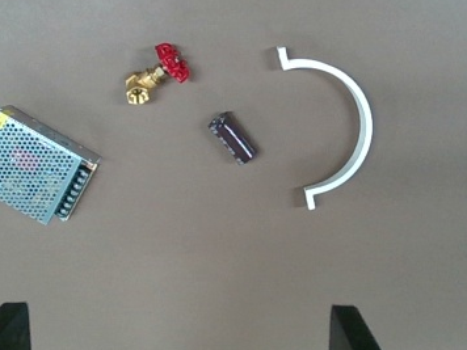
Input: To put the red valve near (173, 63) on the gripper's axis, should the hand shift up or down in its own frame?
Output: up
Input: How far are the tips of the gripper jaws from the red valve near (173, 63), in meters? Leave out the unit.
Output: 0.426
